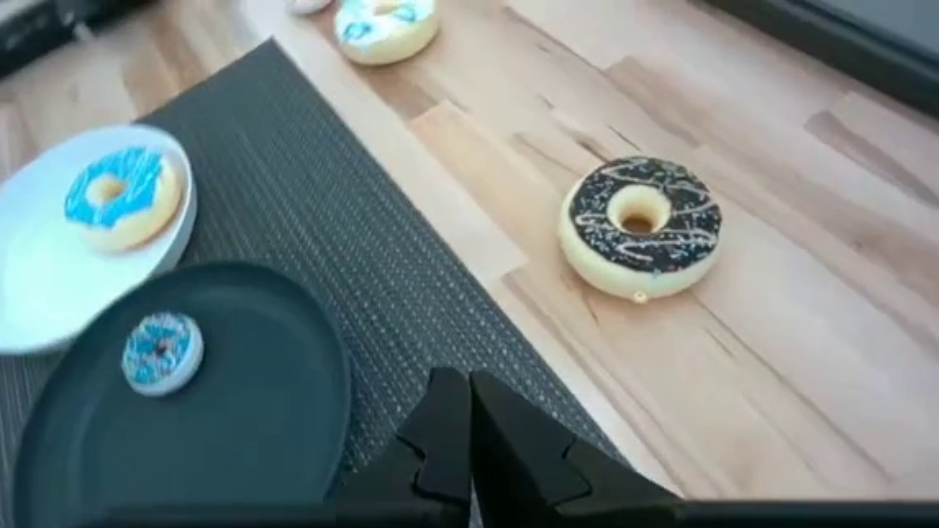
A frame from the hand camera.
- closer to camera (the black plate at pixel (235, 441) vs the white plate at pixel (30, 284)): The black plate.
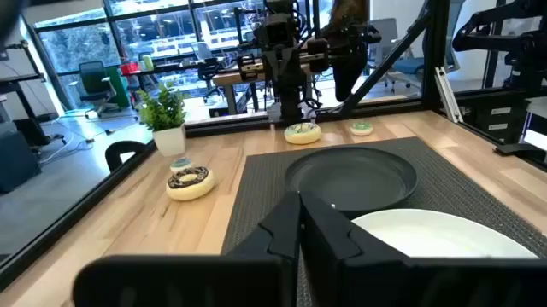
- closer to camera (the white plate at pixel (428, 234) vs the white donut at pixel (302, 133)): The white plate.
